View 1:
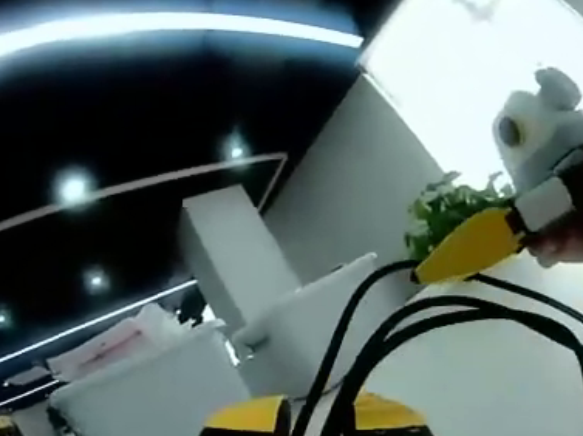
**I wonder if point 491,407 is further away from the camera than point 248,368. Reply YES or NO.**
NO

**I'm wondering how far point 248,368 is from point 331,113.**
approx. 9.7 feet

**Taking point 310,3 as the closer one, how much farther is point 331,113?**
approx. 3.6 feet

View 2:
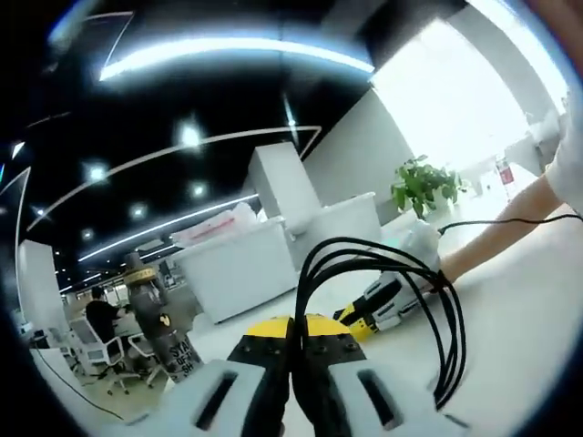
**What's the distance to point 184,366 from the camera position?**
approx. 0.6 feet

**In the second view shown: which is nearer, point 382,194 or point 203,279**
point 203,279

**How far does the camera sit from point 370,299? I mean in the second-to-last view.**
approx. 2.7 feet

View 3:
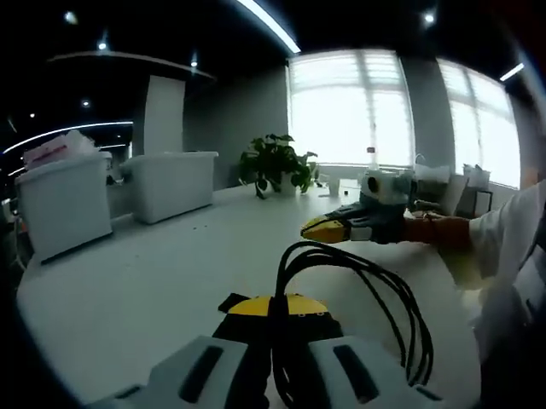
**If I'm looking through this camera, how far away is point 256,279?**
approx. 0.8 feet

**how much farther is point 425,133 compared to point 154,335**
approx. 4.5 feet

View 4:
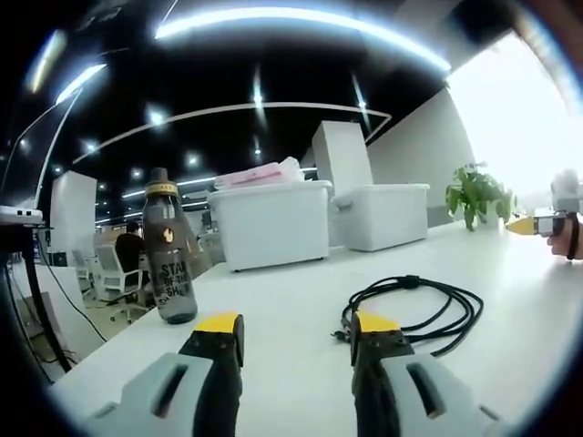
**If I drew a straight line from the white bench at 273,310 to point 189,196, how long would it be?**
approx. 18.5 feet

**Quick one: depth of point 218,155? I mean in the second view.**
approx. 10.6 feet

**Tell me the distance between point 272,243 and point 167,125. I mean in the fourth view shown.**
approx. 11.0 feet

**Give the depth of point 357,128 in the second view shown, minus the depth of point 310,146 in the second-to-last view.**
1.6 feet

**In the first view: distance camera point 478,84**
approx. 6.7 feet

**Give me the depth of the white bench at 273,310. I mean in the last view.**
approx. 0.9 feet

